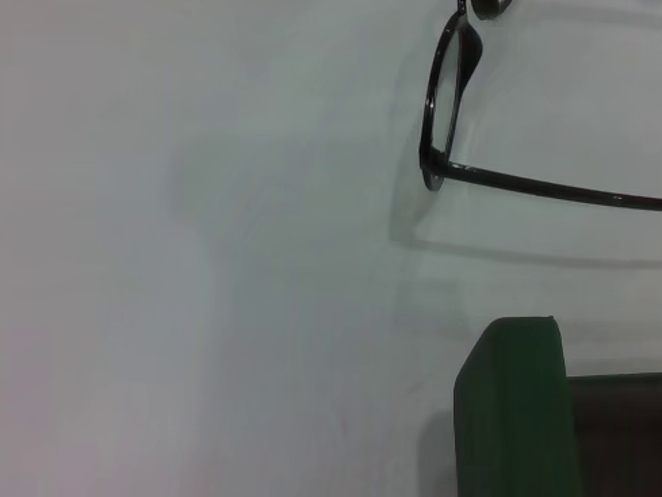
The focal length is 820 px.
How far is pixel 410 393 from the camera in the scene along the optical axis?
0.282m

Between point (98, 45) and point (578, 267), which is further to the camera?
point (98, 45)

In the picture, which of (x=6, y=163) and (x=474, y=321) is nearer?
(x=474, y=321)

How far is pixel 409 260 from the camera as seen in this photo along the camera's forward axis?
30.1 centimetres

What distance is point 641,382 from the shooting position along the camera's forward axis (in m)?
0.262

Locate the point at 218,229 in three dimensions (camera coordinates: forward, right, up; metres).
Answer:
(0.323, -0.044, 0.007)

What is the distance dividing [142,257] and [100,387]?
2.04 inches

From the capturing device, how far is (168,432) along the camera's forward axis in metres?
0.295

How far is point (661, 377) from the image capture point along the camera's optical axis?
263 millimetres

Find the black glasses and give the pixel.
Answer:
(471, 50)

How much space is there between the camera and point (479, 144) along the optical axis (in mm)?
314

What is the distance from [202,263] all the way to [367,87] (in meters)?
0.098

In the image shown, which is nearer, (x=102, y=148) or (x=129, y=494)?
(x=129, y=494)

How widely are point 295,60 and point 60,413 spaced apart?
0.168m

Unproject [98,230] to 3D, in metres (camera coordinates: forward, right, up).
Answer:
(0.334, -0.093, 0.007)

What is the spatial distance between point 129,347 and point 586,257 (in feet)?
0.555

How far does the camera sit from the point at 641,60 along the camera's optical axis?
12.36 inches

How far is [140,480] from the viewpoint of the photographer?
29.0cm
